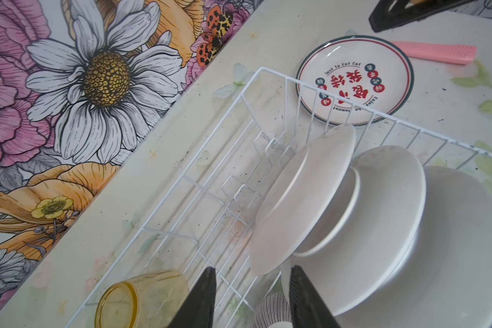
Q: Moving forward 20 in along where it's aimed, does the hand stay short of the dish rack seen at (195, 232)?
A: No
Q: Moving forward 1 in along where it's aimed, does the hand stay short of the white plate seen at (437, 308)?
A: No
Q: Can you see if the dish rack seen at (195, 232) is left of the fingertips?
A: Yes
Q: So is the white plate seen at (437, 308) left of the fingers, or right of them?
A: Right
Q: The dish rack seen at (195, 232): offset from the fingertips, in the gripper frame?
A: 4.1 in left / 7.0 in down / 8.5 in forward
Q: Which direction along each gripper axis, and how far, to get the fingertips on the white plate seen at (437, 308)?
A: 4.7 in right / 1.8 in down / 0.5 in forward
